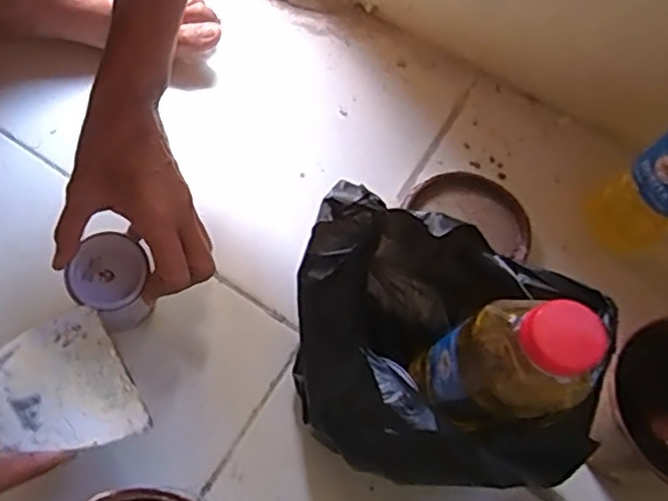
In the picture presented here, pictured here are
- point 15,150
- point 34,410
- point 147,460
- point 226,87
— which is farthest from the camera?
point 226,87

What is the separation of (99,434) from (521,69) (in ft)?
1.407

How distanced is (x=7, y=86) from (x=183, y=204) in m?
0.245

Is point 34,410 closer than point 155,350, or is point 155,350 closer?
point 34,410

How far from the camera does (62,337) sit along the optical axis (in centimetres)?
36.9

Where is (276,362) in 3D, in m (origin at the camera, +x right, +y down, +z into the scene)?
(-0.042, 0.080, 0.456)

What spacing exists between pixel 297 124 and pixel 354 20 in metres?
0.115

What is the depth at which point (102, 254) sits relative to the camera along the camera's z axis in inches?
16.15

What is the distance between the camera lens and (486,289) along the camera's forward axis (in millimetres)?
415

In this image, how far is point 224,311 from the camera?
0.464 m

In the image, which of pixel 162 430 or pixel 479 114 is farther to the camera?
pixel 479 114

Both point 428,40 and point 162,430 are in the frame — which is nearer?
point 162,430

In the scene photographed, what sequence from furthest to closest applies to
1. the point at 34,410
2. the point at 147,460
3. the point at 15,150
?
the point at 15,150 → the point at 147,460 → the point at 34,410

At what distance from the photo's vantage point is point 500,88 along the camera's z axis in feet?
1.856

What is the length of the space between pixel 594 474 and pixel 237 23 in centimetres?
44.8

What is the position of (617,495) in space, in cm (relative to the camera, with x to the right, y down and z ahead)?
(17.9, 16.0, 46.0)

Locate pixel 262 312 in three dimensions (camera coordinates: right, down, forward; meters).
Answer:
(-0.054, 0.046, 0.468)

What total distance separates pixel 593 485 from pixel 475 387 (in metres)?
0.172

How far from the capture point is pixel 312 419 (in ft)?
1.302

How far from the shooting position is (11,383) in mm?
341

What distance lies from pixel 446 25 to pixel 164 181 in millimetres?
298

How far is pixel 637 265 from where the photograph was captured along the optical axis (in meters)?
0.515

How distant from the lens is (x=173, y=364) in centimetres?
44.5
